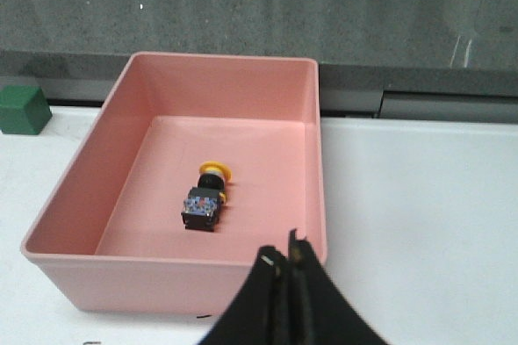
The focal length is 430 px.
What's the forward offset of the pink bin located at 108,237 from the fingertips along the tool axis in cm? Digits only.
30.8
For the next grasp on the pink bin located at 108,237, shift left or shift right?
left
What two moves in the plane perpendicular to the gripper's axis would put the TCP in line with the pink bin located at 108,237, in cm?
18.8 left, 17.2 down
